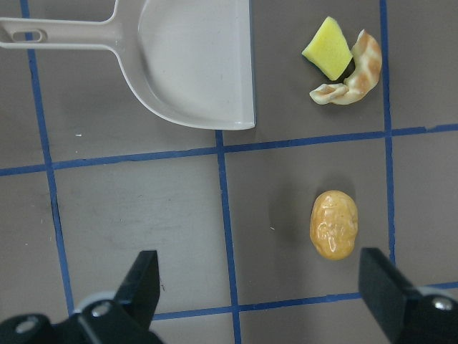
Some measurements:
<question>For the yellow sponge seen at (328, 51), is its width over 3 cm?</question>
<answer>Yep</answer>
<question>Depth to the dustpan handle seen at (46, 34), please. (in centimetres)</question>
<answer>Close to 37.5 cm.</answer>
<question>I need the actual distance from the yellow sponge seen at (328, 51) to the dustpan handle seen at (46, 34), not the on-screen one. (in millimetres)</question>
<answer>Somewhere around 337 mm.</answer>
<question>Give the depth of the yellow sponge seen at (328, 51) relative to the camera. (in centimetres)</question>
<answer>I'd estimate 43.1 cm.</answer>
